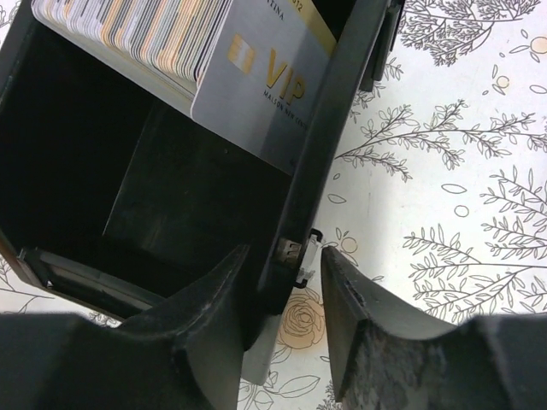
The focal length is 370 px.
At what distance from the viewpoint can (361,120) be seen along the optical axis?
0.18 metres

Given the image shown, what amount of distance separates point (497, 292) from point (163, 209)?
0.547 ft

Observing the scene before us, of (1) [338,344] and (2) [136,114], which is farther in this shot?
(2) [136,114]

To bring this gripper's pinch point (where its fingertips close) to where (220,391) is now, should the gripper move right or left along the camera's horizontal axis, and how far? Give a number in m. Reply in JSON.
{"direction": "left", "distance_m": 0.018}

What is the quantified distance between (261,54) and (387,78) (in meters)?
0.09

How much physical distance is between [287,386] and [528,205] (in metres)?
0.14

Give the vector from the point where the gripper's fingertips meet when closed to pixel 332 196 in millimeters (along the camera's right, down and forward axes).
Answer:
(24, -24, 33)

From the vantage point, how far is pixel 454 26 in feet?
0.60

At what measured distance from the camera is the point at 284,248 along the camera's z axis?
0.347ft

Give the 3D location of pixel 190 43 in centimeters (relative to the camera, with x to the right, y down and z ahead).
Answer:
(-2.5, -4.9, 11.3)

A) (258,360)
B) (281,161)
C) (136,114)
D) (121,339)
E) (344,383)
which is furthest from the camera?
(136,114)

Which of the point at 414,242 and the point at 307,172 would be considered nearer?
the point at 307,172

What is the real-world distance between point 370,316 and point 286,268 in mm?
34

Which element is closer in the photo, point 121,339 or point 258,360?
point 121,339

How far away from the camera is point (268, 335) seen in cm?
11.8

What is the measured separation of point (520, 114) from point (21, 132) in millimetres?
213

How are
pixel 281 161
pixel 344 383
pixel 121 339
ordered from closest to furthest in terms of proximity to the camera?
pixel 121 339, pixel 344 383, pixel 281 161

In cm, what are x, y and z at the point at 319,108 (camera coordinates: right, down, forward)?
(1.3, -2.8, 10.8)

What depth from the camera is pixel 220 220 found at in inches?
7.41

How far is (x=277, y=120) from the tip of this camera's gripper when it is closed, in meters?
0.05

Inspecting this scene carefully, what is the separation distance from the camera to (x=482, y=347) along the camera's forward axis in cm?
3.4

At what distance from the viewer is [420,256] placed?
0.17 m

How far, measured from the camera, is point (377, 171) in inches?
7.08

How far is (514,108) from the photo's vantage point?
173 mm

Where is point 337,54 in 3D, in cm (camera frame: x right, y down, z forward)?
(1.9, -4.4, 10.9)

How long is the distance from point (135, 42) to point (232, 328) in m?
0.09

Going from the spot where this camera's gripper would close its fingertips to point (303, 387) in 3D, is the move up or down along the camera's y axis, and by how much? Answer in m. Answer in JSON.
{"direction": "down", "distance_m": 0.066}
